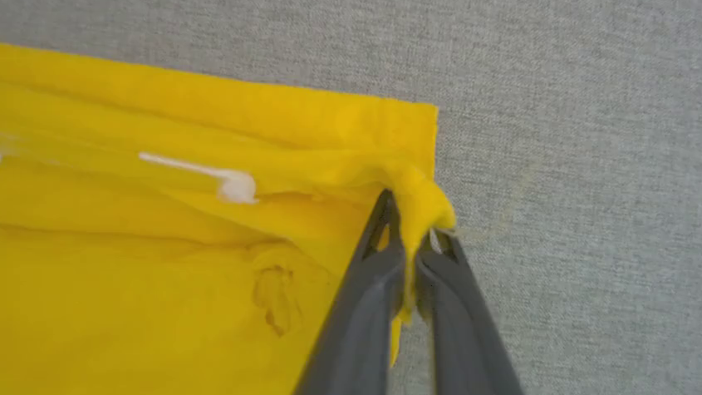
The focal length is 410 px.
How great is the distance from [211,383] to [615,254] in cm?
13.7

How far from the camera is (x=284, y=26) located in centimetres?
13.5

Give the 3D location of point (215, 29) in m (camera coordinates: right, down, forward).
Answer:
(-0.045, -0.056, 0.137)

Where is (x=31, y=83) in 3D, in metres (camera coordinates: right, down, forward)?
(-0.106, -0.038, 0.141)

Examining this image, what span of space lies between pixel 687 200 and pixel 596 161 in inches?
1.35

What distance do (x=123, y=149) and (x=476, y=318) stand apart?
11.5 cm

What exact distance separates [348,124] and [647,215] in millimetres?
104

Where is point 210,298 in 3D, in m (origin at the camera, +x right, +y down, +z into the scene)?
(-0.043, 0.031, 0.135)

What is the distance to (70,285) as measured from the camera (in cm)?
14.1

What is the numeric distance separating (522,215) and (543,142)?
25 millimetres

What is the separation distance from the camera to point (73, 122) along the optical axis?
0.437 ft

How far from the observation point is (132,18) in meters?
0.140

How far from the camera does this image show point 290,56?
13.5 centimetres

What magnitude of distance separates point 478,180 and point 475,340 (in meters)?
0.077

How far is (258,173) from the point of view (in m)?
0.124

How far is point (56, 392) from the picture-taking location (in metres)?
0.145

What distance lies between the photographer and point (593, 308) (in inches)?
5.17

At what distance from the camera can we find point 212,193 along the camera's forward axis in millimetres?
130
